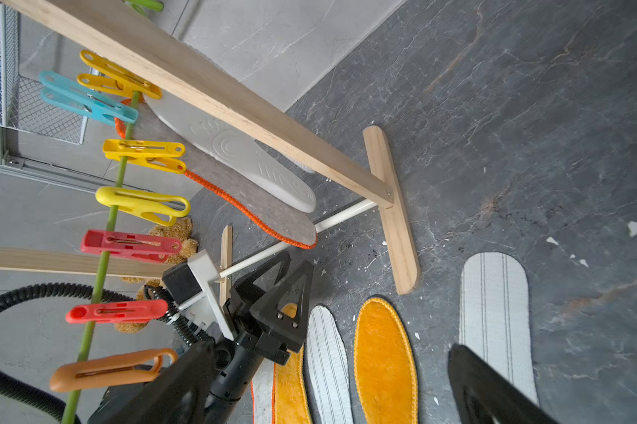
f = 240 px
[request] If the two objects were slid sideways until they lined up along the camera's line of sight, which would be blocked from view, the embossed white insole seen at x=217, y=138 or the teal clip seen at x=63, y=93?
A) the teal clip
B) the embossed white insole
[reply] B
[request] To line the teal clip seen at x=63, y=93 up vertically with the embossed white insole seen at x=217, y=138 in the picture, must the teal clip seen at x=63, y=93 slide to the right?
A) yes
B) no
[reply] A
[request] Suppose you skip the embossed white insole seen at x=217, y=138 except when it is nearer the camera than the teal clip seen at x=63, y=93. Do you skip the embossed white insole seen at x=217, y=138?
A) no
B) yes
[reply] B
[request] A curtain drawn sideways across the camera's view hides the embossed white insole seen at x=217, y=138 sooner than the teal clip seen at x=63, y=93. Was it drawn from the right or left?
A) right
B) left
[reply] A
